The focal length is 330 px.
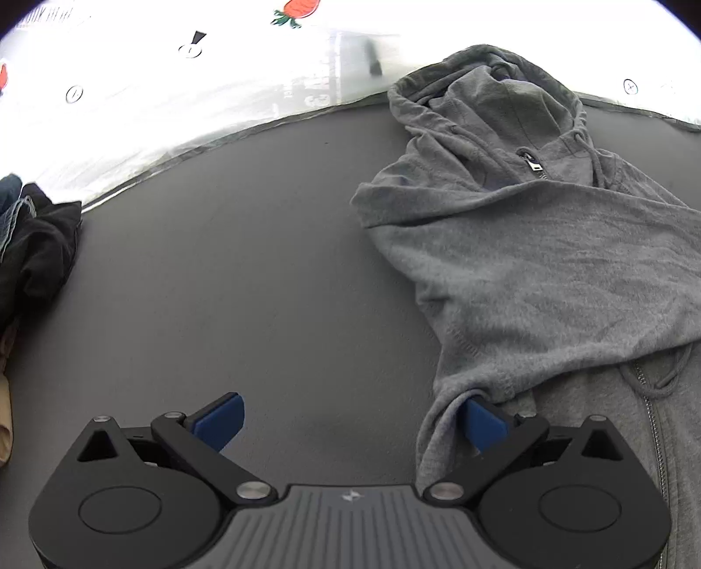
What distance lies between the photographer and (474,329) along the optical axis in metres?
0.161

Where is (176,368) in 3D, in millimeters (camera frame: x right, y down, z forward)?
(-121, 37, 204)

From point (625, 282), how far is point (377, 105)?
1.119 feet

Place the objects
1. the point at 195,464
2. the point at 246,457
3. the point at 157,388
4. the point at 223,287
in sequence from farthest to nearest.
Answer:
1. the point at 223,287
2. the point at 157,388
3. the point at 246,457
4. the point at 195,464

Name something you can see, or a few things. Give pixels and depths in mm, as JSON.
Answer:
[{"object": "grey zip hoodie", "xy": [548, 272], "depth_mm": 176}, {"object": "dark grey table", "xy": [241, 285], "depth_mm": 231}]

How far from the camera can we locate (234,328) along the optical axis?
21.2cm

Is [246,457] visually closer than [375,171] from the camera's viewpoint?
Yes

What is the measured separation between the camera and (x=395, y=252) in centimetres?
20.2

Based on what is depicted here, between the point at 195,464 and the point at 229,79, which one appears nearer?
the point at 195,464

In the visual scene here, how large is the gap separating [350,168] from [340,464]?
250 mm

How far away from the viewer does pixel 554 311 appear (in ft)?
0.531

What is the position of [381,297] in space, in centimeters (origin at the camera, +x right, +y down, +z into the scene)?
(2.0, -1.1, 20.3)

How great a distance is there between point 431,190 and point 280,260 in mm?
120

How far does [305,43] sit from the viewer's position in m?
0.259

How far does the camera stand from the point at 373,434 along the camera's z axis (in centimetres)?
16.1

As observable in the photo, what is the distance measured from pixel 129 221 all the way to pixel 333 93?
0.984 feet

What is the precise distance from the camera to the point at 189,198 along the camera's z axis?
1.041 feet

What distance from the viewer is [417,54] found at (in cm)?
29.0
